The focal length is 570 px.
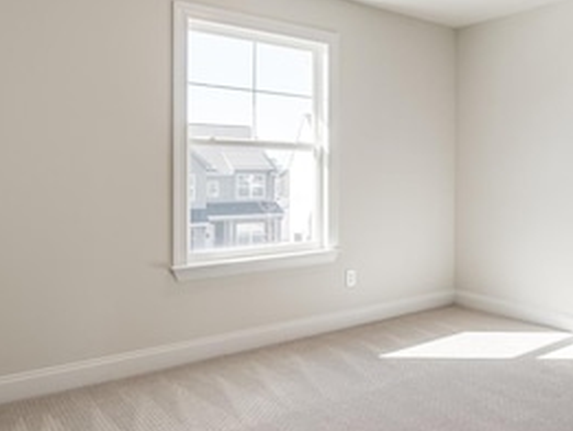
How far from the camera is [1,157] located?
10.2 ft

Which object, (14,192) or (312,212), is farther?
(312,212)

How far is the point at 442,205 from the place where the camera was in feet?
15.6

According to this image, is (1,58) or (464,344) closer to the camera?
(1,58)

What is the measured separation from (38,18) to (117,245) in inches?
48.7

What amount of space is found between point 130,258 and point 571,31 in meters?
3.29

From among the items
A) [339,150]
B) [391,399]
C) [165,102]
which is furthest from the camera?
[339,150]

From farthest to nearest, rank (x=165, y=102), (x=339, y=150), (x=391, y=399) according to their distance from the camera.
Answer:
(x=339, y=150) > (x=165, y=102) > (x=391, y=399)

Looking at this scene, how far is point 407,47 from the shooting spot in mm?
4443

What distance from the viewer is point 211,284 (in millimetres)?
3731

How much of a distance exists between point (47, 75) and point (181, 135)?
2.42ft

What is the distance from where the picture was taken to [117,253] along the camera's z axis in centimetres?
343

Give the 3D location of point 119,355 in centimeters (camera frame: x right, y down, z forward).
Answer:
(-87, 76, 346)

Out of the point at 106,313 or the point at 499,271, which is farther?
the point at 499,271

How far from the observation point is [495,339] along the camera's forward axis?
12.5ft

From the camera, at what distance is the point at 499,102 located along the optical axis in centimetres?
433

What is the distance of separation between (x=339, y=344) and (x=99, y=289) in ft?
5.00

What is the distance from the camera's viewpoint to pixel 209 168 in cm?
376

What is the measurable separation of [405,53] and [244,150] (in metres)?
1.60

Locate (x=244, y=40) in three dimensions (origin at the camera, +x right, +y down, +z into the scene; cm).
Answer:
(-24, -116, 383)

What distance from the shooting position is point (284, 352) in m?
3.78

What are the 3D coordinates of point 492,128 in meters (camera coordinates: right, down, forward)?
(1.71, -0.72, 4.40)

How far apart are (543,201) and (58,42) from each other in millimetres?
3292
